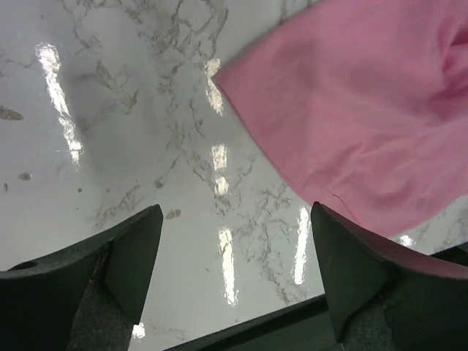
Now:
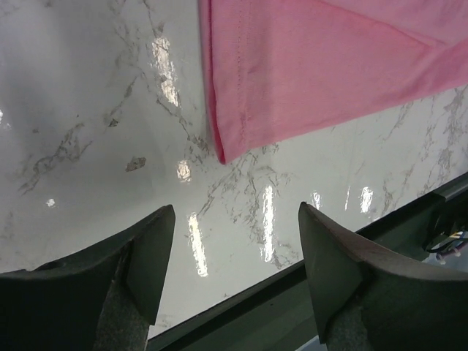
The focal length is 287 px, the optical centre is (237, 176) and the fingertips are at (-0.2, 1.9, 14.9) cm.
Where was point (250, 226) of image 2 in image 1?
[262, 265]
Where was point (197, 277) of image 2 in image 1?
[212, 303]
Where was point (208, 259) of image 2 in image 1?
[223, 289]
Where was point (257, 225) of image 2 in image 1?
[268, 265]
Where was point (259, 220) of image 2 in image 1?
[270, 261]
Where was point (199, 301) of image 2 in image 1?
[213, 322]
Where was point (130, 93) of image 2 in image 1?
[174, 165]
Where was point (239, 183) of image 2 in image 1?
[254, 231]
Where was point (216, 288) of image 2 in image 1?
[228, 313]
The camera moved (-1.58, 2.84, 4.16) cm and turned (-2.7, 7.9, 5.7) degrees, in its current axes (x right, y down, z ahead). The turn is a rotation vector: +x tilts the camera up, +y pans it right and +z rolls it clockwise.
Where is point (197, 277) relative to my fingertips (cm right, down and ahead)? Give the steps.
In image 1: (212, 303)
Lens distortion: small
Without the rotation = (212, 303) rotated by (2.7, -7.9, -5.7) degrees = (185, 293)
Shift in y = 293 − 277 = 16 px
Pixels from centre = 293 − 176 = 117 px
Depth = (focal length × move down − pixels from centre × move ahead) ÷ shift = (287 × 2.84 − 117 × 4.16) ÷ 16 = (815.08 − 486.72) ÷ 16 = 328.36 ÷ 16 = 20.5 cm
Right of the camera = (x − centre x) × depth ÷ focal length = (197 − 237) × 20.5 ÷ 287 = -2.9 cm
Down from the camera = (y − centre y) × depth ÷ focal length = (277 − 176) × 20.5 ÷ 287 = 7.2 cm
From the fingertips = (right, down, depth) − fingertips = (-2.9, 7.2, 20.5) − (-0.2, 1.9, 14.9) = (-2.7, 5.3, 5.6) cm
Between the fingers? no
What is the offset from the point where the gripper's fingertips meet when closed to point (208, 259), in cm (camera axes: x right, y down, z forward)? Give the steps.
In image 1: (223, 289)
Lens distortion: small
Without the rotation = (223, 289) rotated by (2.7, -7.9, -5.7) degrees = (194, 278)
Shift in y = 278 − 259 = 19 px
Pixels from centre = 278 − 176 = 102 px
Depth = (focal length × move down − pixels from centre × move ahead) ÷ shift = (287 × 2.84 − 102 × 4.16) ÷ 19 = (815.08 − 424.32) ÷ 19 = 390.76 ÷ 19 = 20.6 cm
Right of the camera = (x − centre x) × depth ÷ focal length = (208 − 237) × 20.6 ÷ 287 = -2.1 cm
Down from the camera = (y − centre y) × depth ÷ focal length = (259 − 176) × 20.6 ÷ 287 = 6.0 cm
From the fingertips = (right, down, depth) − fingertips = (-2.1, 6.0, 20.6) − (-0.2, 1.9, 14.9) = (-1.9, 4.1, 5.7) cm
Between the fingers? no
